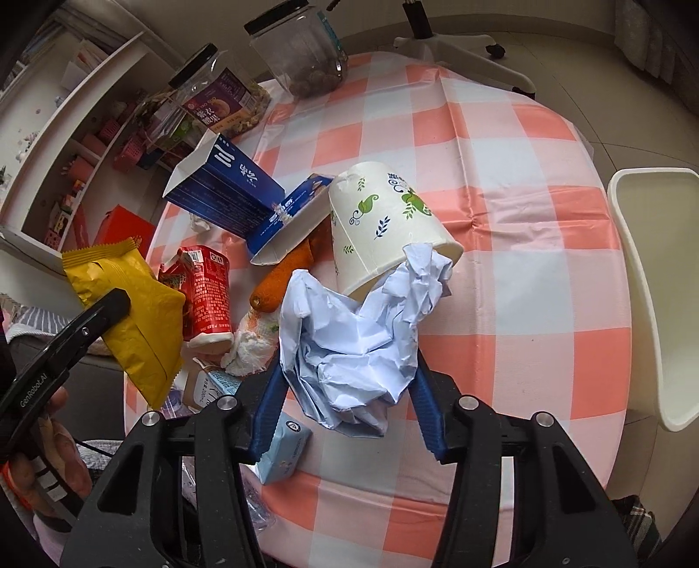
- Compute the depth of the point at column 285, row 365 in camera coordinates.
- Maybe 9.6 cm.
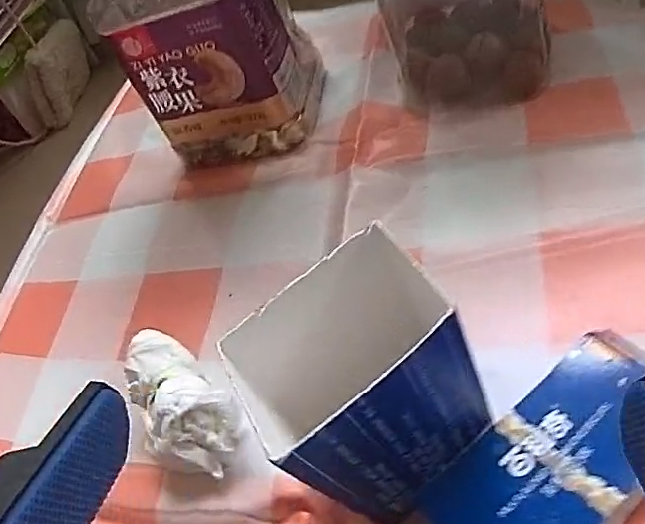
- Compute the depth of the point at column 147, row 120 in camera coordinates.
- Maybe 46.2 cm.
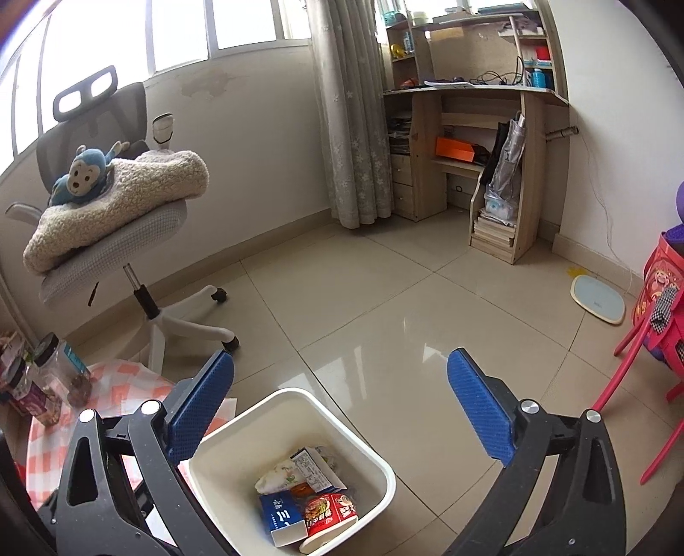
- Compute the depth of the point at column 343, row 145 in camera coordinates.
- Maybe 107.8 cm.
